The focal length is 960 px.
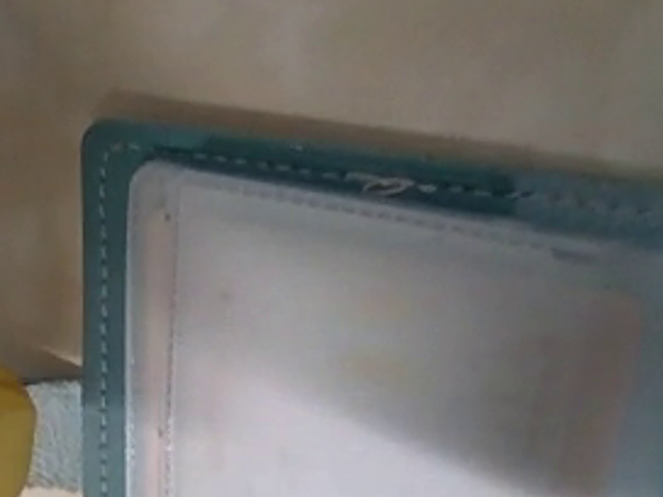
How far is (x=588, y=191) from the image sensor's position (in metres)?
0.11

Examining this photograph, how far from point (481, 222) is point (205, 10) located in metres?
0.04

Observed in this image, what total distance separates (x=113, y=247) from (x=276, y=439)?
0.115 feet

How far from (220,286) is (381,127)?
1.11 inches

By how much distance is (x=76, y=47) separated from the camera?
0.438ft

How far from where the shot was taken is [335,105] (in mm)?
122

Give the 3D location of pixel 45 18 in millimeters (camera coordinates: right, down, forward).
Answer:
(-40, -32, 134)

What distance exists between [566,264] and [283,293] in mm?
34

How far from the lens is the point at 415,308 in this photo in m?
0.12

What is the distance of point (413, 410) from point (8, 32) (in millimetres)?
78

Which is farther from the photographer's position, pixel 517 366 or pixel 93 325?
pixel 93 325

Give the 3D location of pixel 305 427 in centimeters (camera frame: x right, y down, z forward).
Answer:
(-0.3, 2.3, 12.5)

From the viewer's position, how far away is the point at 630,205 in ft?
0.36

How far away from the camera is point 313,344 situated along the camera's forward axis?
122mm

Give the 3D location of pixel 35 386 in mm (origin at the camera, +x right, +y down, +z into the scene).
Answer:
(-48, 22, 152)

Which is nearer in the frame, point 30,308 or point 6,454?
point 6,454

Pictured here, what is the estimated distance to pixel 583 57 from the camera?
110mm

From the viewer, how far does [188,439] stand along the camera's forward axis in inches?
5.24

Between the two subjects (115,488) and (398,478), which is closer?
(398,478)

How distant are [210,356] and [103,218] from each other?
0.03 metres

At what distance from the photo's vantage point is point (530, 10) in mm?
111
